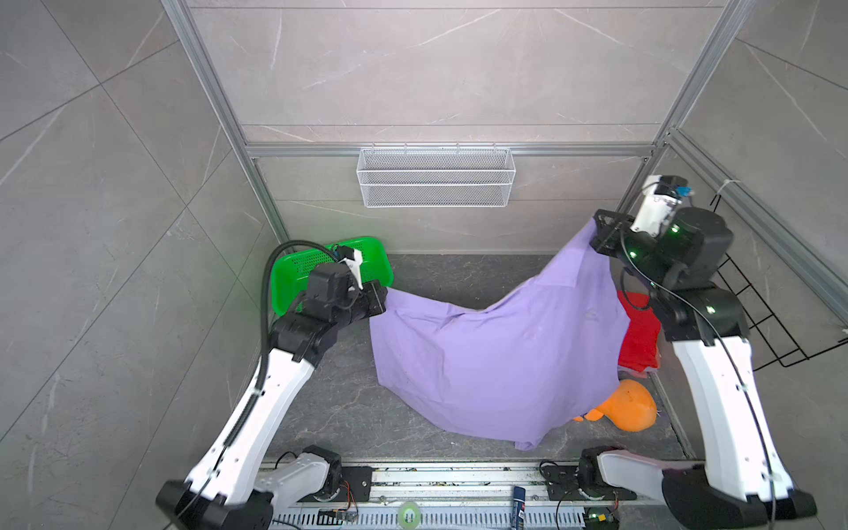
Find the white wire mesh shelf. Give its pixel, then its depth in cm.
(380, 182), 89.7 cm
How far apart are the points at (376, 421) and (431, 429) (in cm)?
14.6
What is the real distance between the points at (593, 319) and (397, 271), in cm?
69.8
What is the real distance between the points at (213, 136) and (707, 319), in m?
1.092
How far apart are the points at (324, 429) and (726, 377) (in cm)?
82.0
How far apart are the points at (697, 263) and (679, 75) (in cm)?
69.8
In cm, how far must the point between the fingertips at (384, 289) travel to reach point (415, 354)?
16.7
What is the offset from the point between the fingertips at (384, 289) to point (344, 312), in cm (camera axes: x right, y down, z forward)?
-4.6, 3.7, -16.0
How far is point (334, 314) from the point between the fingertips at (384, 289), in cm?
19.1
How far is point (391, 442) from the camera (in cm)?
81.2
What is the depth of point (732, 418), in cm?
37.7
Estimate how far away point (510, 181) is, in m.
0.892
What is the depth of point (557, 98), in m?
0.842
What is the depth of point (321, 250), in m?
0.578
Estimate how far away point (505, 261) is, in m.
1.215
